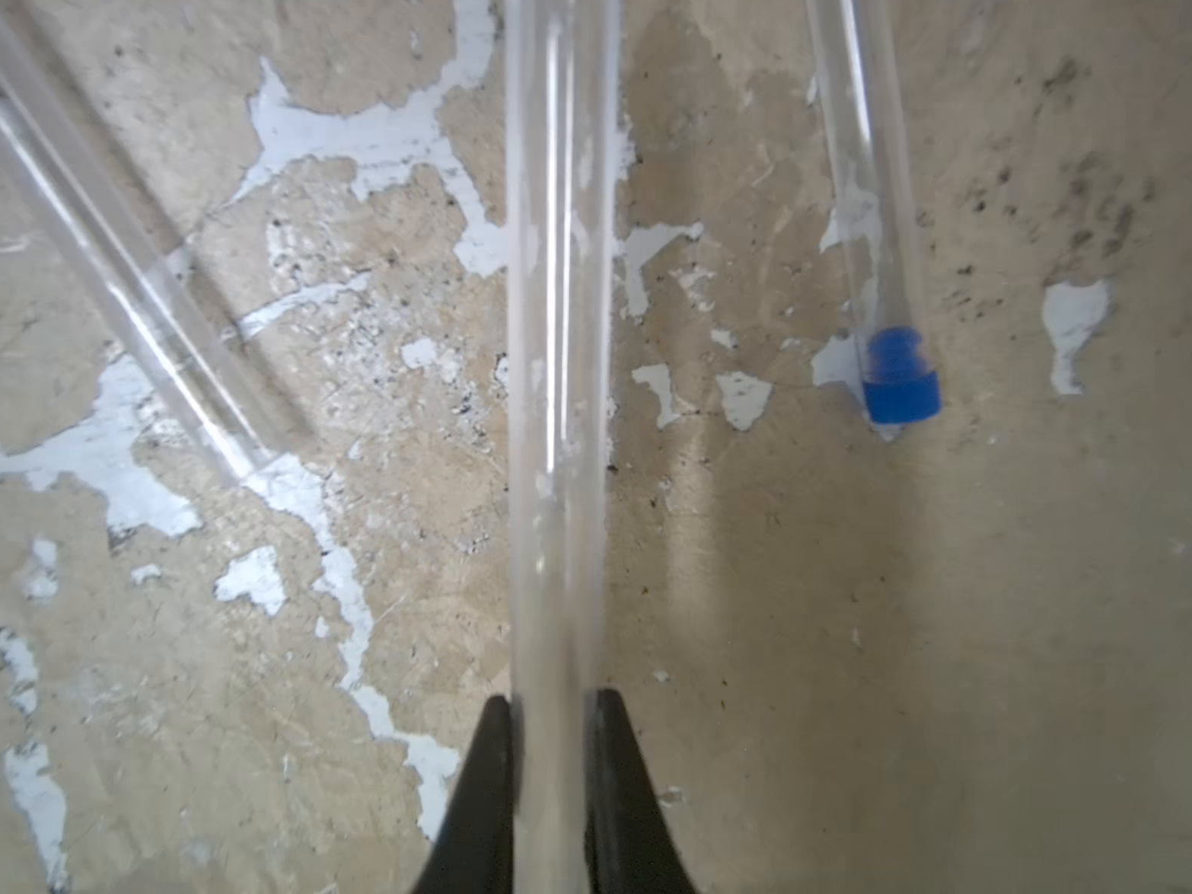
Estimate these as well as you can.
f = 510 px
If this picture were rotated 90 degrees counterclockwise, which of the blue stopper at 903,387 or the tube at 857,80 would be further left? Format: JSON
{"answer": "the tube"}
If you cut the picture in two and binned the half with the tube at 857,80, which half, right or left, did you bin? Format: JSON
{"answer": "right"}
